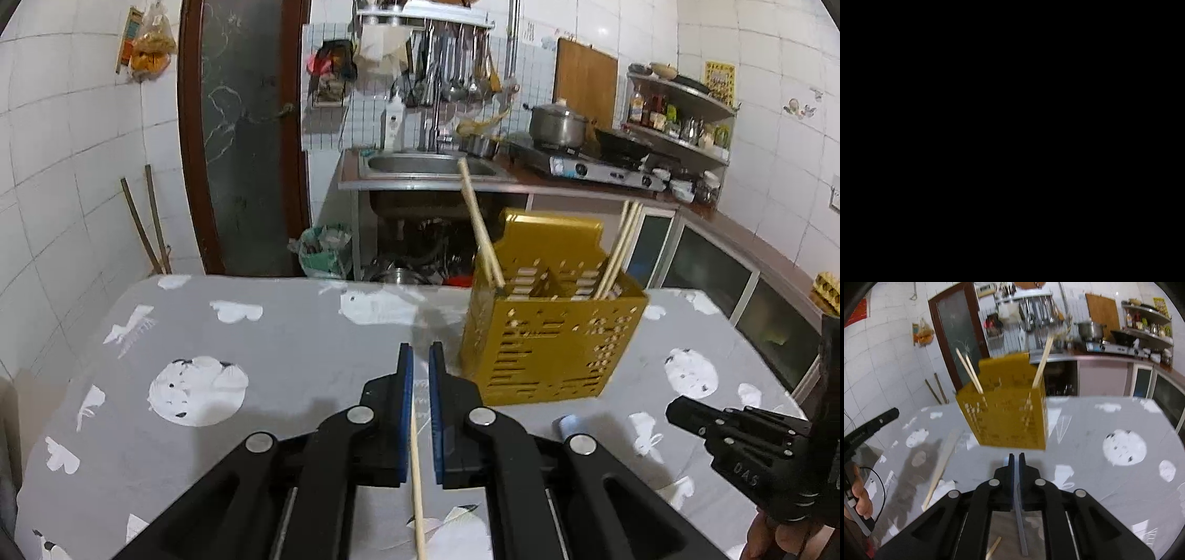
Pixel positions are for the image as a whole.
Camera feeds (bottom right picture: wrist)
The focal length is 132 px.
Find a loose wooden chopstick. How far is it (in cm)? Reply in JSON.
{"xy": [942, 464], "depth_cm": 26.4}
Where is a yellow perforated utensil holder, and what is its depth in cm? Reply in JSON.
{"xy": [1010, 421], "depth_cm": 22.2}
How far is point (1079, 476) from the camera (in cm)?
18.3
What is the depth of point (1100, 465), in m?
0.184
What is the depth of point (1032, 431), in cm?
22.5
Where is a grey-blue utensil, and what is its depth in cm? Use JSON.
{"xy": [1021, 521], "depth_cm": 14.7}
